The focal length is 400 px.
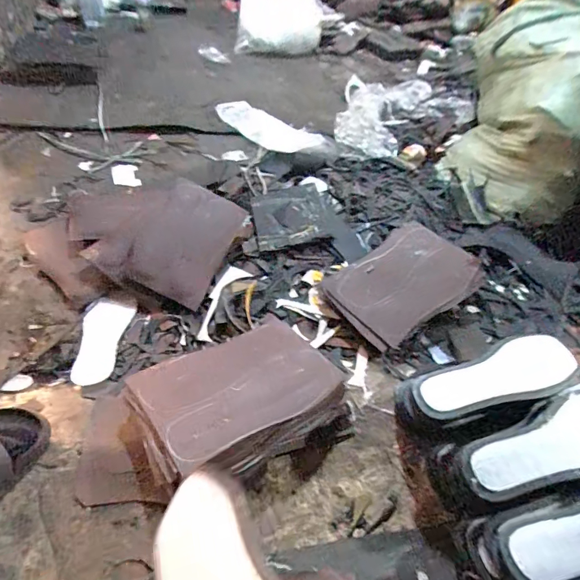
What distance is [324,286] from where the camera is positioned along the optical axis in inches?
31.55

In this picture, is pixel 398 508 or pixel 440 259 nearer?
pixel 398 508

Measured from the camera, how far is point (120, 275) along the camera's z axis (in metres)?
0.778

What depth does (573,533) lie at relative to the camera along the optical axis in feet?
1.337

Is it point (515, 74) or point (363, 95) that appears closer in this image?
point (515, 74)

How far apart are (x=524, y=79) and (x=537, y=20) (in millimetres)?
194

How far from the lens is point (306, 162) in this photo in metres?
1.073

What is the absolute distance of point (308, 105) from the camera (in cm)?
145.8

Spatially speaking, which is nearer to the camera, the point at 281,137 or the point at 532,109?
the point at 532,109

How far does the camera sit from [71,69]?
1374mm

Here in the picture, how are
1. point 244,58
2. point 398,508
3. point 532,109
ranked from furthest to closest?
point 244,58
point 532,109
point 398,508

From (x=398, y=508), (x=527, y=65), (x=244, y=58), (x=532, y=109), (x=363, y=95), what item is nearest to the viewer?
(x=398, y=508)

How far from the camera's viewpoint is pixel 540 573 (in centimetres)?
38.9

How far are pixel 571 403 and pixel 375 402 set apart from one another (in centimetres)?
25.6

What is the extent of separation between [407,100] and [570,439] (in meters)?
1.256

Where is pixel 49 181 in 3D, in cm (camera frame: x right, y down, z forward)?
(-60.6, -27.2, 100.9)

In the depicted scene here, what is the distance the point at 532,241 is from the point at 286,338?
61.9 cm

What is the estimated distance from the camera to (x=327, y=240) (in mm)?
889

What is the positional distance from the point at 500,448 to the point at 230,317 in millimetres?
487

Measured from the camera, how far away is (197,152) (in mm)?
1137

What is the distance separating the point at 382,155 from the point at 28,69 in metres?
1.225

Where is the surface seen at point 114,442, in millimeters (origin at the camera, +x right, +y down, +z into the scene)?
(-243, 211, 555)

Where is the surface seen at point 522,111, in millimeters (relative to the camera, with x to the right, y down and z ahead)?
(519, -397, 892)
